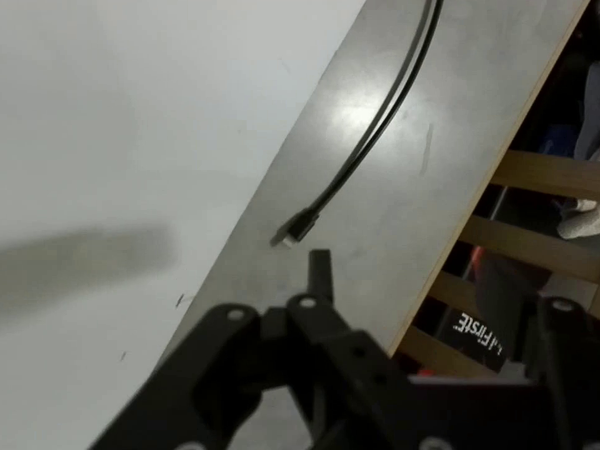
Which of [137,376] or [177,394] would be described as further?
[137,376]

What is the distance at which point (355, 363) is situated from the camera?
0.300 feet

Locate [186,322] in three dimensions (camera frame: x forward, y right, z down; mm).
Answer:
(227, -55, 48)

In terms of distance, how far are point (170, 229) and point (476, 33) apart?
213mm

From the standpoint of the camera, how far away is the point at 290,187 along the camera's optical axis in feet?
0.777

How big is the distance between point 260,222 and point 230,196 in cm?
2.2

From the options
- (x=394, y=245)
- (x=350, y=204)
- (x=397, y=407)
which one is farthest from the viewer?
(x=394, y=245)

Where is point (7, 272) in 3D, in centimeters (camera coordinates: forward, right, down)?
(18.6, -11.3, 1.9)

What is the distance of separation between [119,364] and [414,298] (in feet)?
0.596

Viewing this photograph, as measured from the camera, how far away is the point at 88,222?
19.5cm

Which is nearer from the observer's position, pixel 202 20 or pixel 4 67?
pixel 4 67

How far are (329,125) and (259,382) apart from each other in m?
0.155

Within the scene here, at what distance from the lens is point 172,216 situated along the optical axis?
21.0 cm

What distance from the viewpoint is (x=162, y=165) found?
0.203 m

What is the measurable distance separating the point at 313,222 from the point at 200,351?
148 mm

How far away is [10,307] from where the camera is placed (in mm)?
189

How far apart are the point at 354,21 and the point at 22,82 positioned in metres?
0.149

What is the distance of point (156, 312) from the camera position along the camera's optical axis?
0.712 ft

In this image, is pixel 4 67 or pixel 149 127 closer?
pixel 4 67

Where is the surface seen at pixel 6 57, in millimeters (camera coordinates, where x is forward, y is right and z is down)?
(170, -103, -59)

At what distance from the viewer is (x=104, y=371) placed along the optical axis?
21.2 cm

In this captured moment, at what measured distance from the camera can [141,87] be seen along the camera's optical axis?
19.1 cm

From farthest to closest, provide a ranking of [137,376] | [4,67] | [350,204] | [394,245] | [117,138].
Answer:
[394,245], [350,204], [137,376], [117,138], [4,67]
